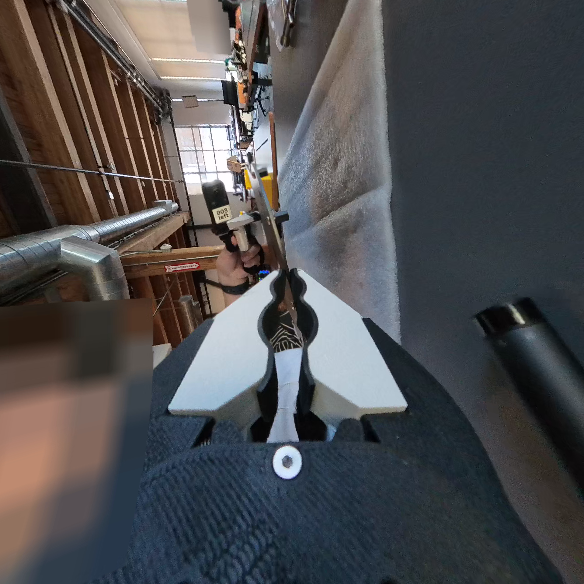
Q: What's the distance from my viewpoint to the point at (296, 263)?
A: The depth is 34.9 cm.
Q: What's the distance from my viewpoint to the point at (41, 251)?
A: The depth is 207.5 cm.
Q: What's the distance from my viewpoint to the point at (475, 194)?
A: The depth is 9.0 cm.
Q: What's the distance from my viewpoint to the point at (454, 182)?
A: The depth is 9.7 cm.
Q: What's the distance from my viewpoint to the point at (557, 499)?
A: The depth is 7.7 cm.
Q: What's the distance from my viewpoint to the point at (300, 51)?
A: The depth is 24.4 cm.
